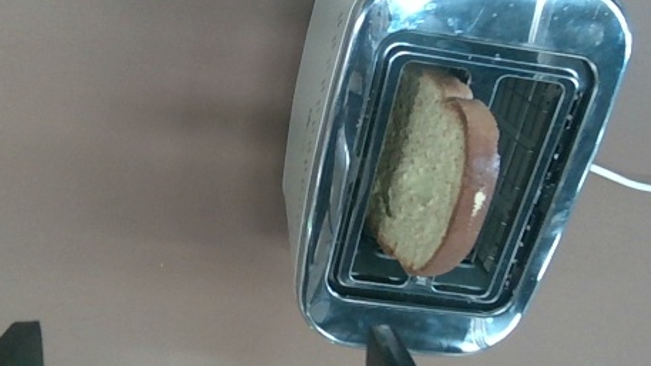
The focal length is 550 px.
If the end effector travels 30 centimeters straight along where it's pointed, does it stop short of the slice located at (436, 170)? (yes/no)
No.
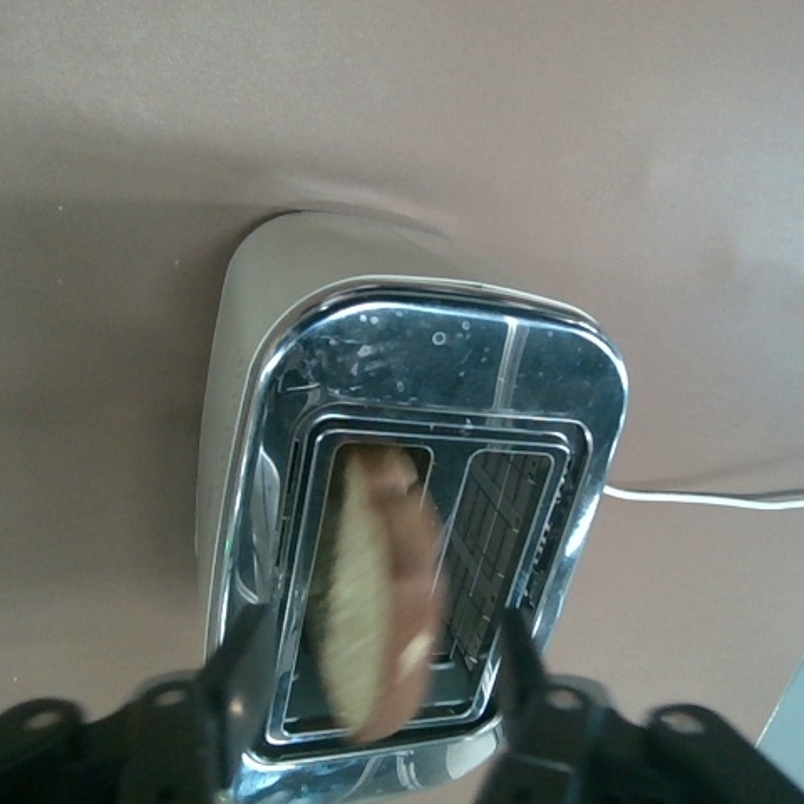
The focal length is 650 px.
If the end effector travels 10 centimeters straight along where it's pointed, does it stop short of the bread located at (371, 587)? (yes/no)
No.
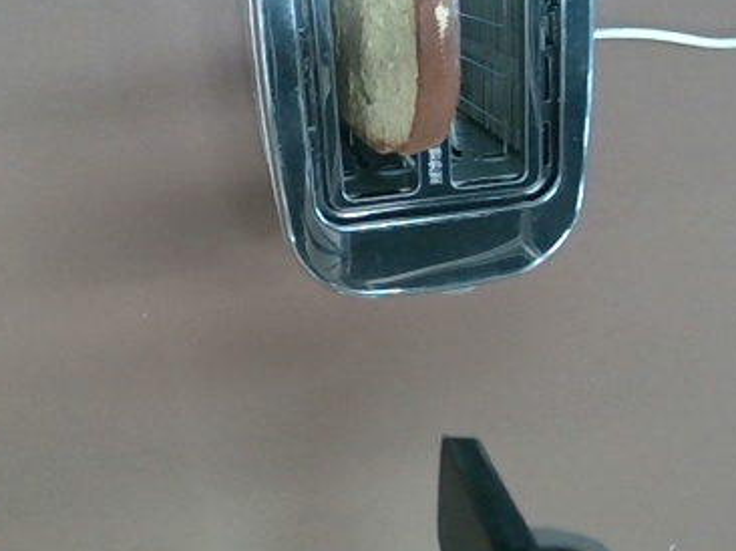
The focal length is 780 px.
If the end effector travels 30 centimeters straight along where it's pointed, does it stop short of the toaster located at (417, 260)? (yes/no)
No.
